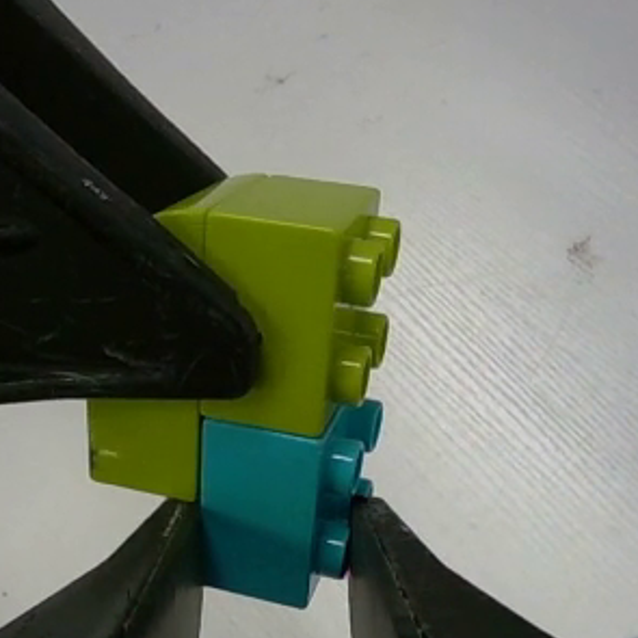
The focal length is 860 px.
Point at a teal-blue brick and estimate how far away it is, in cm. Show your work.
Position in the image: (277, 489)
Endpoints: (199, 499), (351, 504)
Span in the image = √((351 - 199)² + (504 - 499)²) = 152 px
True span ≈ 2.4 cm
Distance from the camera = focal length · true span / span in the image = 860 · 2.4 / 152 = 13.6 cm
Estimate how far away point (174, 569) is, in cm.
10.7
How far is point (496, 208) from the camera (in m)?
0.408
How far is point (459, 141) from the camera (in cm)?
42.6
